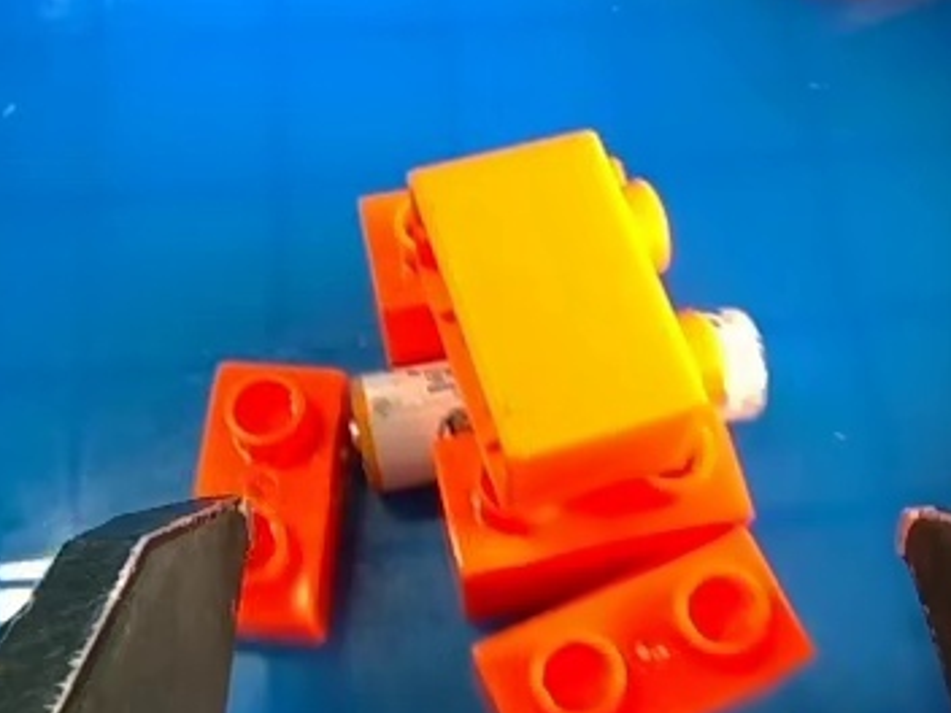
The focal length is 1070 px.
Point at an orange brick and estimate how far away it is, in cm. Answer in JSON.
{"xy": [276, 417], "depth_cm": 12.3}
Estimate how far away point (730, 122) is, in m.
0.151
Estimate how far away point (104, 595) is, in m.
0.072
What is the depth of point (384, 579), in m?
0.125
